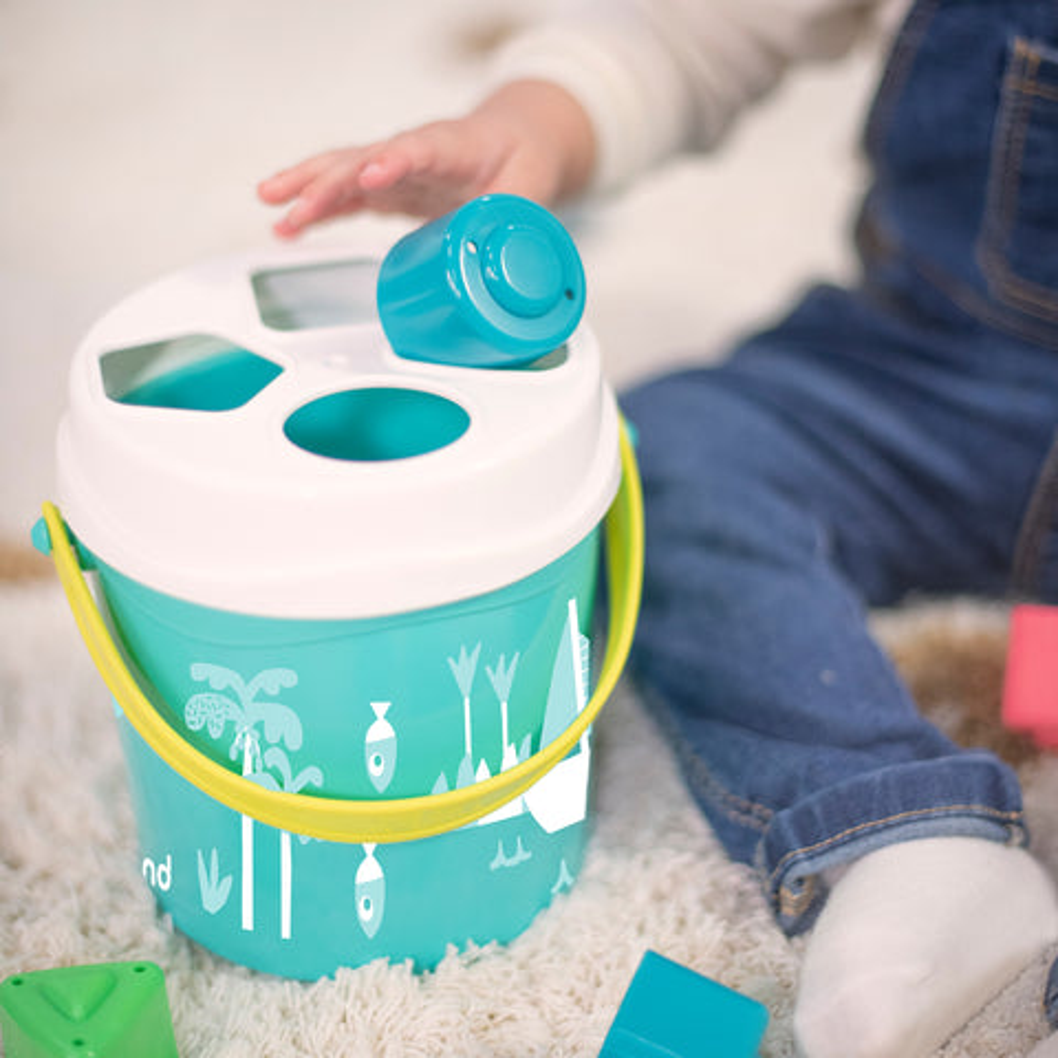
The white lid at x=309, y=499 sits 51.9 cm from the camera.
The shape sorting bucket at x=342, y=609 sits 52.7 cm from the camera.
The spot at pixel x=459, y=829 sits 58.7 cm from the camera.
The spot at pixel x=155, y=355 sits 59.5 cm from the camera.
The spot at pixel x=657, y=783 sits 67.9 cm from the camera.
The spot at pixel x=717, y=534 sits 71.1 cm from the camera.
